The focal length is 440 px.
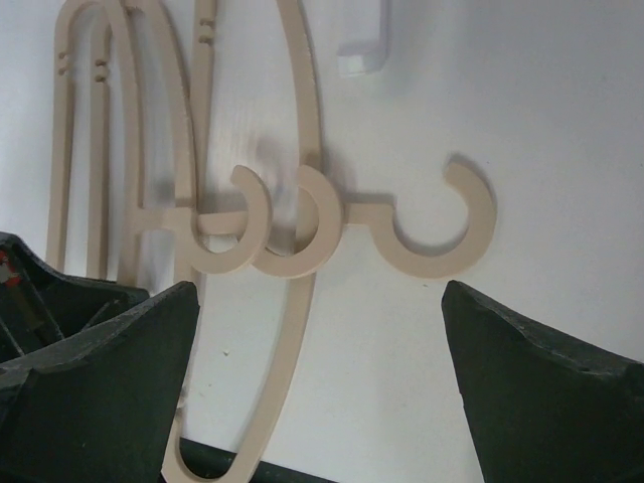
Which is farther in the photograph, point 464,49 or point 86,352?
point 464,49

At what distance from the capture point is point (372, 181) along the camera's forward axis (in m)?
0.293

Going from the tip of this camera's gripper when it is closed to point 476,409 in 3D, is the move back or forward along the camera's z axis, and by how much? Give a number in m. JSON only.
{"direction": "back", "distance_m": 0.032}

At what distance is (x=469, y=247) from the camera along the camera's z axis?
26.9 cm

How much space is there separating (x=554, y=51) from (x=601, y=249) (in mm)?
124

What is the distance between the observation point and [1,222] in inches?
15.52

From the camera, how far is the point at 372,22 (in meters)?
0.294

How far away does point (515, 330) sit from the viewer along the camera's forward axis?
9.7cm

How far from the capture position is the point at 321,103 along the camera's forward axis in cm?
30.8

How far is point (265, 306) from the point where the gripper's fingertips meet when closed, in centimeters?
16.7

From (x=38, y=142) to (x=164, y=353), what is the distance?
364mm

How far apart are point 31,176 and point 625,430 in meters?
0.453

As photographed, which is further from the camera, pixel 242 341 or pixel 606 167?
pixel 242 341

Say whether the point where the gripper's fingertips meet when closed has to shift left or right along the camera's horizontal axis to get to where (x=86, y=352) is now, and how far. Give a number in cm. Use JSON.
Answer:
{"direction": "left", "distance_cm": 4.6}

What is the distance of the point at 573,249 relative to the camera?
252 mm

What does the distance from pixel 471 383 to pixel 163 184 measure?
0.291 metres

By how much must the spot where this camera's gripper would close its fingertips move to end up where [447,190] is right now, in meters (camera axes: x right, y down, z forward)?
(0.081, -0.049, 0.127)

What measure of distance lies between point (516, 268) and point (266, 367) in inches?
7.05

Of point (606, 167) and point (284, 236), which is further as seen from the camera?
point (284, 236)

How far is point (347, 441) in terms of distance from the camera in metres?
0.284

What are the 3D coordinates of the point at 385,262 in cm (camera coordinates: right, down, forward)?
(4.2, 1.4, 28.5)

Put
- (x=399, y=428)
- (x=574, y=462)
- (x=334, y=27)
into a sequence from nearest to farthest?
(x=574, y=462), (x=399, y=428), (x=334, y=27)

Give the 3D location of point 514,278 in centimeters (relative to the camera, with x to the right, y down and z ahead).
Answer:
(11.7, 2.2, 26.1)

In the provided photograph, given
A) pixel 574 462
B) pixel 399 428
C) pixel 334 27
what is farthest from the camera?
pixel 334 27

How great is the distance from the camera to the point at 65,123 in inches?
14.83

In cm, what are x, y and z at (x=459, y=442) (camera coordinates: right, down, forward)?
(8.4, 12.3, 26.3)

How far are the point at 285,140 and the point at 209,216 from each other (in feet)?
0.262
